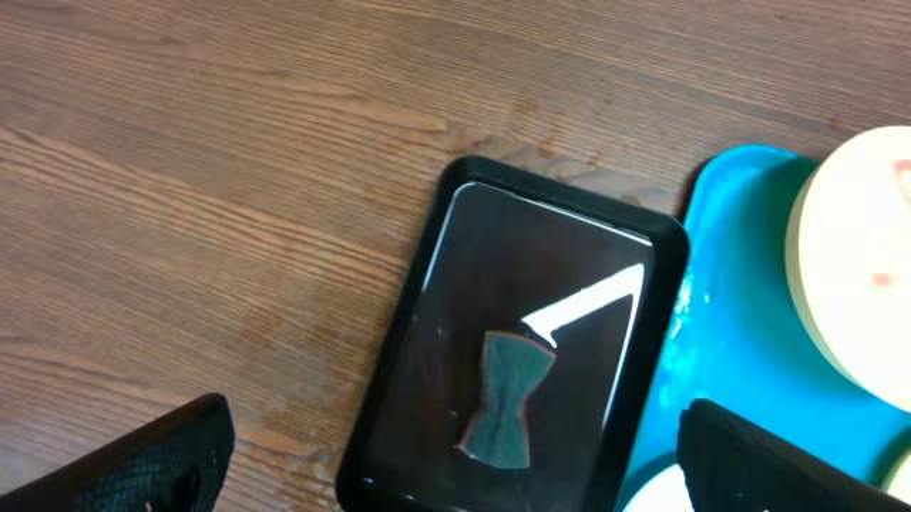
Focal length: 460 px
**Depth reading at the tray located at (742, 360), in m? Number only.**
0.352

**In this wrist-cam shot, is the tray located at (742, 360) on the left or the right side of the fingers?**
right

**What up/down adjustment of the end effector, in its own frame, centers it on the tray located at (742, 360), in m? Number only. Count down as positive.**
0.154

